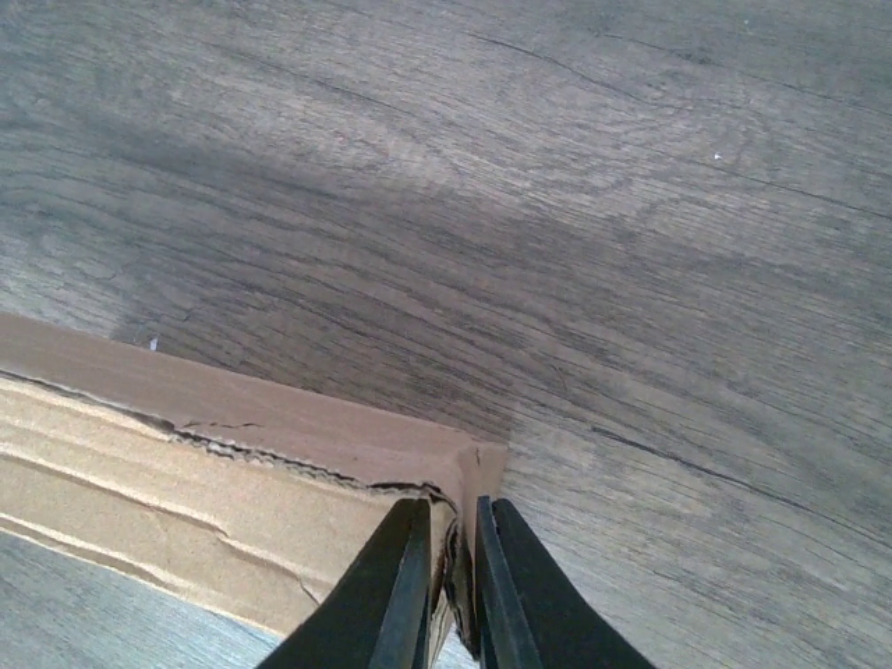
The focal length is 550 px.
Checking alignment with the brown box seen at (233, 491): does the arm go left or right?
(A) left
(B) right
(A)

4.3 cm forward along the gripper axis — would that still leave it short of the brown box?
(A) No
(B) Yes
(A)

